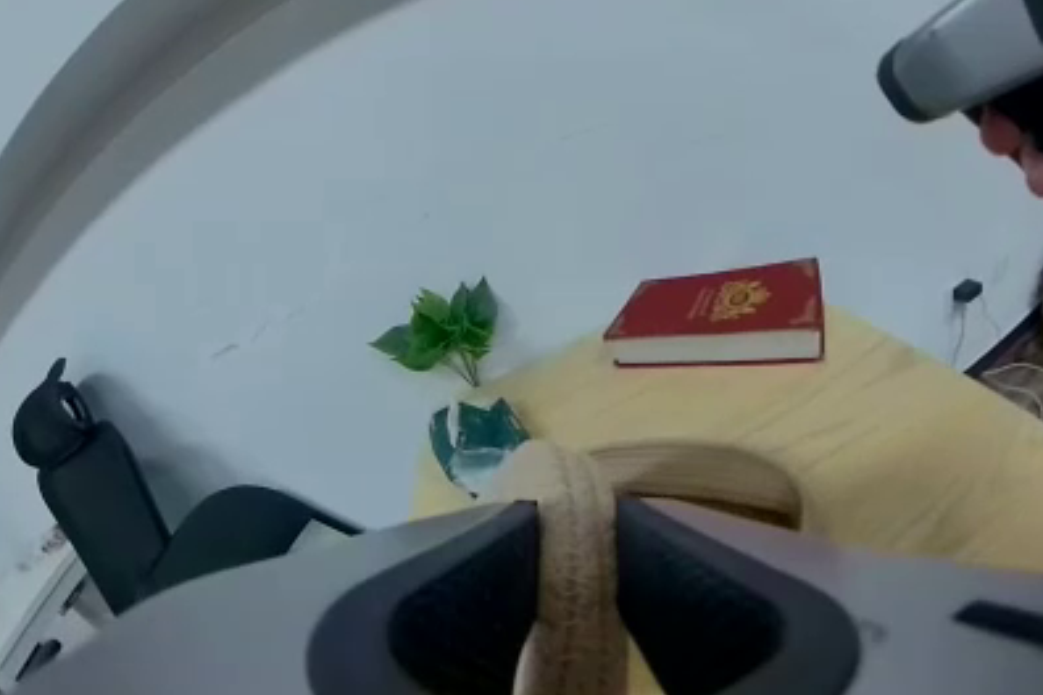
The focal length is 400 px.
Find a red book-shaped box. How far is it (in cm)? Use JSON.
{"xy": [749, 311], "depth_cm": 47.1}
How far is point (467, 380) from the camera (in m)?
0.680
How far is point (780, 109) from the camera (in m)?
0.610
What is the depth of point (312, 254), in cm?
56.4
